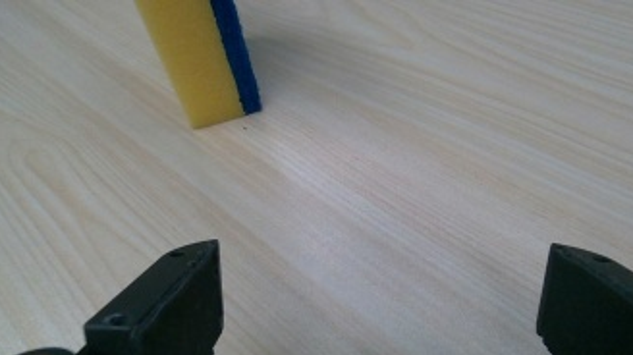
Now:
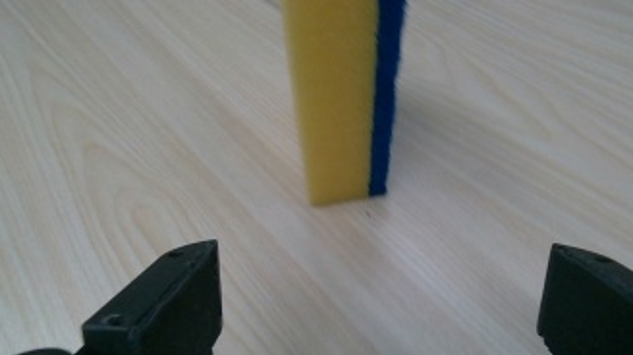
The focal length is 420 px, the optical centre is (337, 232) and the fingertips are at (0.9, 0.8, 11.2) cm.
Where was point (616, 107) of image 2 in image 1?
[471, 14]
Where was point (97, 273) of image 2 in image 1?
out of view
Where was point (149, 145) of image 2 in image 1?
[41, 102]
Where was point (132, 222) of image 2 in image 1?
[24, 165]
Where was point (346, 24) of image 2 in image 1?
out of view
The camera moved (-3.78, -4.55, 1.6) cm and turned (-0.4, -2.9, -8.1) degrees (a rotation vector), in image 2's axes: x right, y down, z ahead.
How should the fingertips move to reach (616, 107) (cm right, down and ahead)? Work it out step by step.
In image 1: (471, 14)
Lens distortion: small
Without the rotation = (471, 14) rotated by (0.4, 2.9, 8.1) degrees = (526, 29)
Shift in x = 526 - 616 = -90 px
Pixels from centre = 526 - 337 = 189 px
Depth = (focal length * move right - pixels from centre * move ahead) / shift = (420 * (-3.78) - 189 * 1.6) / (-90) = (-1587.6 - 302.4) / (-90) = -1890 / (-90) = 21.0 cm
Right of the camera: about 14.1 cm
Down from the camera: about -6.4 cm
Offset = (right, down, depth) - fingertips = (14.1, -6.4, 21.0) - (0.9, 0.8, 11.2) = (13.2, -7.2, 9.8) cm
Would closing now pinch that exact spot? no
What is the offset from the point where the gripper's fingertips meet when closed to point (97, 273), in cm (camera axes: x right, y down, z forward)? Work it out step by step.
In image 1: out of view, so can't triangulate
Depth by eye: about 16.3 cm
Right of the camera = (x - centre x) * depth / focal length = (97 - 337) * 16.3 / 420 = -9.3 cm
Down from the camera = (y - centre y) * depth / focal length = (273 - 232) * 16.3 / 420 = 1.6 cm
Offset = (right, down, depth) - fingertips = (-9.3, 1.6, 16.3) - (0.9, 0.8, 11.2) = (-10.2, 0.8, 5.1) cm
Would closing now pinch that exact spot? no
